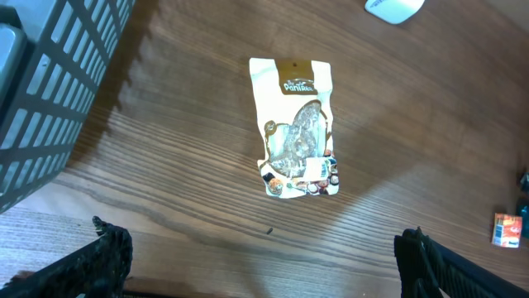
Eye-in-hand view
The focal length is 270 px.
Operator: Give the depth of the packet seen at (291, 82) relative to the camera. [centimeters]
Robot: 42.8cm
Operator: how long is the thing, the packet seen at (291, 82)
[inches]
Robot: 8.7in
